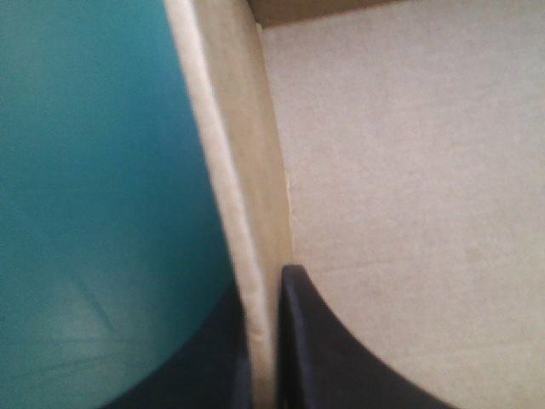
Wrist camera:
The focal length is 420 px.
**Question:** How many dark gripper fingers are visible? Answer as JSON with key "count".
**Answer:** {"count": 2}

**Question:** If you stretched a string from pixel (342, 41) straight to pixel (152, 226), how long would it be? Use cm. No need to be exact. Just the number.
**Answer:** 11

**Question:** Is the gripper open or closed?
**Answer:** The gripper looks closed around the tan wall between its fingers.

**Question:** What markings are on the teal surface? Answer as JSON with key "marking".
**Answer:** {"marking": "faint lines"}

